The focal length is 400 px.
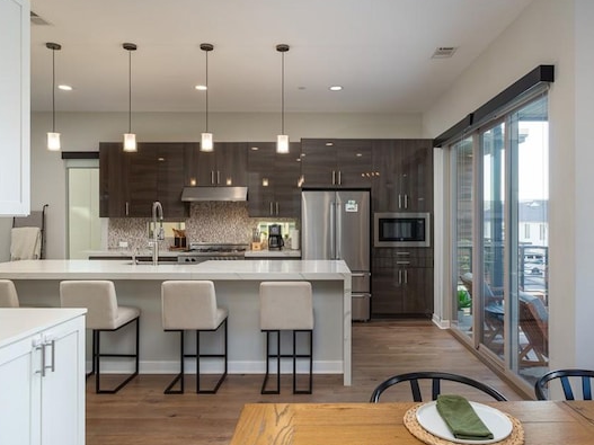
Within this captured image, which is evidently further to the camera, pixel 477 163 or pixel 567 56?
pixel 477 163

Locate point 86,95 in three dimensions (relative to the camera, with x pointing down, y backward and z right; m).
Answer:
(-1.68, -5.47, -2.77)

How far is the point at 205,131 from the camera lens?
244 inches

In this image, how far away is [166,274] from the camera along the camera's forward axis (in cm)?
337

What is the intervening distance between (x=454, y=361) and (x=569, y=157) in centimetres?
236

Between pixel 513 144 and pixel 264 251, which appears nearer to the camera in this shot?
pixel 513 144

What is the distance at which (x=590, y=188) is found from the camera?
2.37 metres

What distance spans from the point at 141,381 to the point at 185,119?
403 centimetres

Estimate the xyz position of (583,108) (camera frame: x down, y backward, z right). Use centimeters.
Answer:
(-69, -237, 174)

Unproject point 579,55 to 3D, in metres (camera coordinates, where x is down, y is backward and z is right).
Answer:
(-1.01, -2.37, 1.72)

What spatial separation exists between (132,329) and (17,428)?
2.15 meters

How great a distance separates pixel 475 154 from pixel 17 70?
385 centimetres

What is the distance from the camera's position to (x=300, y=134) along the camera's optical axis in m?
6.16

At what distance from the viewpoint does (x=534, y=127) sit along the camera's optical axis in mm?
2996

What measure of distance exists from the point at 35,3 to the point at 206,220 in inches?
138

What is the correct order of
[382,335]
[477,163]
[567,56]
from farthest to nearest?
1. [382,335]
2. [477,163]
3. [567,56]

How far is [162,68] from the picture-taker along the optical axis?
445 cm

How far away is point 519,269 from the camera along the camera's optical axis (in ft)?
10.7

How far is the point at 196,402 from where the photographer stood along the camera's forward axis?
311cm

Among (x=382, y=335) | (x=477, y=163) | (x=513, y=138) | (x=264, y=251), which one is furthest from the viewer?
(x=264, y=251)

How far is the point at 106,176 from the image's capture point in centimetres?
592

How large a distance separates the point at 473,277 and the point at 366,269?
5.15 ft

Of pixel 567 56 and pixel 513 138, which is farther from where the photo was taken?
pixel 513 138
